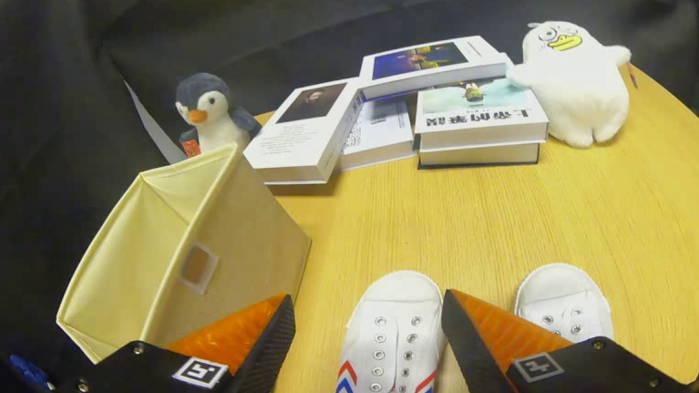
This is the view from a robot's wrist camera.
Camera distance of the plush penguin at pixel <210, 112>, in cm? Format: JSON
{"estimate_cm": 46.5}
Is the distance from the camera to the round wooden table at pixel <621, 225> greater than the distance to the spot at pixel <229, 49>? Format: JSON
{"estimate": false}
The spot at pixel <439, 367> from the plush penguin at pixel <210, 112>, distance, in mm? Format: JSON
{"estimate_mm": 532}
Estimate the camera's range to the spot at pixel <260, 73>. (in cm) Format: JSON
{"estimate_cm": 77.9}
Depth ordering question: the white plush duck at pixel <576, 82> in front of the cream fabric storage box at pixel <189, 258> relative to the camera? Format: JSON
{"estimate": false}
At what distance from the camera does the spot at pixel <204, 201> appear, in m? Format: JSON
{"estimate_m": 0.227}
